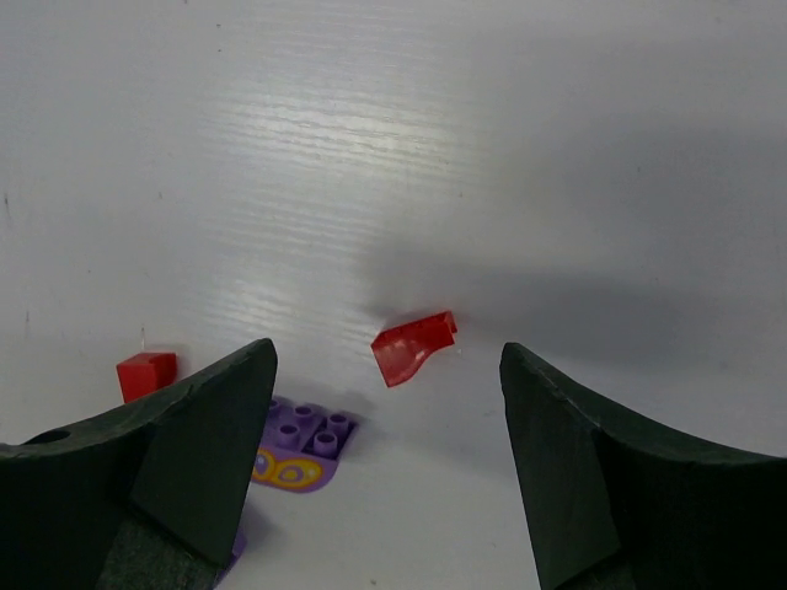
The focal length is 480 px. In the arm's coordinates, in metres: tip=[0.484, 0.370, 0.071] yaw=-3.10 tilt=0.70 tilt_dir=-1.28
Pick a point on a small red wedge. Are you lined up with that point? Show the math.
Small red wedge: pixel (416, 346)
Going straight down, the gripper lands at: (415, 315)
Offset right in the picture ≈ 0.002 m
Offset up in the picture ≈ -0.010 m
Picture right, in the arm's axes = (cos(yaw), sin(yaw)) = (cos(-3.10), sin(-3.10)) = (-0.999, -0.042)
Picture up, in the arm's axes = (-sin(yaw), cos(yaw)) = (0.042, -0.999)
Move = offset right · picture right + offset up · picture up = 0.002 · (-0.999, -0.042) + (-0.010) · (0.042, -0.999) = (-0.002, 0.010) m
New position = tip + move = (0.484, 0.370) + (-0.002, 0.010) = (0.482, 0.380) m
Distance to move = √((-0.002)² + 0.010²) = 0.010 m
Lined up (within 0.02 m)? 0.010 < 0.02, so yes
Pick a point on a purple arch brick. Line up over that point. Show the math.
Purple arch brick: pixel (295, 448)
Going straight down, the gripper lands at: (415, 315)
Offset right in the picture ≈ -0.045 m
Offset up in the picture ≈ -0.052 m
Picture right, in the arm's axes = (cos(yaw), sin(yaw)) = (cos(-3.10), sin(-3.10)) = (-0.999, -0.042)
Picture up, in the arm's axes = (-sin(yaw), cos(yaw)) = (0.042, -0.999)
Move = offset right · picture right + offset up · picture up = -0.045 · (-0.999, -0.042) + (-0.052) · (0.042, -0.999) = (0.043, 0.054) m
New position = tip + move = (0.484, 0.370) + (0.043, 0.054) = (0.527, 0.424) m
Distance to move = √(0.043² + 0.054²) = 0.069 m
Lined up before moving (within 0.02 m)? 0.069 ≥ 0.02, so no
